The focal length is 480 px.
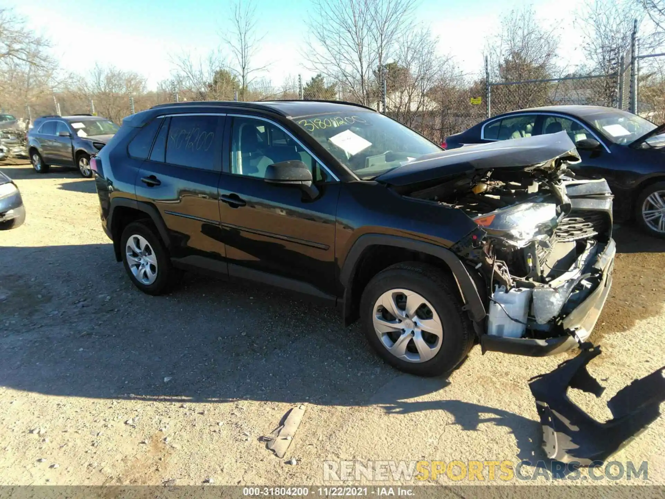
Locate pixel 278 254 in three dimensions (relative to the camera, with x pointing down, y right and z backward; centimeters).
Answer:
(4, -43, -387)

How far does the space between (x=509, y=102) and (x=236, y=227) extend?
398 inches

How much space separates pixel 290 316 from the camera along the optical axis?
4430 millimetres

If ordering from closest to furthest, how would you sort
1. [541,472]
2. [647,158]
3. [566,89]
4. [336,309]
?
[541,472] < [336,309] < [647,158] < [566,89]

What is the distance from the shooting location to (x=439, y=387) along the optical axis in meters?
3.27

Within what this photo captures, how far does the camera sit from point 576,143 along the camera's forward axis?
6.22 metres

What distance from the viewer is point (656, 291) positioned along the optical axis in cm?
459

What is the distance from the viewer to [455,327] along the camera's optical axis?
121 inches

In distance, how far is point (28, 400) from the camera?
3.38 m

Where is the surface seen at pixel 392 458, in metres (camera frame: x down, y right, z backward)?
(1.16, 0.33, -2.68)

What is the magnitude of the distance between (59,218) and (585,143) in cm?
849

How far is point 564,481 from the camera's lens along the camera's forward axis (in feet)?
8.05

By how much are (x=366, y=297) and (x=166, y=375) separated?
1613 millimetres

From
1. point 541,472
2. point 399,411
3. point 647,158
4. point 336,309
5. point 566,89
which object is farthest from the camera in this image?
point 566,89

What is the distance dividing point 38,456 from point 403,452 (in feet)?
6.97

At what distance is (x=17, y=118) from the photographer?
25719mm

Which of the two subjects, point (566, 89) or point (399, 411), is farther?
point (566, 89)

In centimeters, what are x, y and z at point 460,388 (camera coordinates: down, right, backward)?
(93, 86, -324)

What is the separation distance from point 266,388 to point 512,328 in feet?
5.59

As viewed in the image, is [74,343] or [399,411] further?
[74,343]

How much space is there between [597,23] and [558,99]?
2.07 m

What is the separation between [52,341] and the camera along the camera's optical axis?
418 centimetres
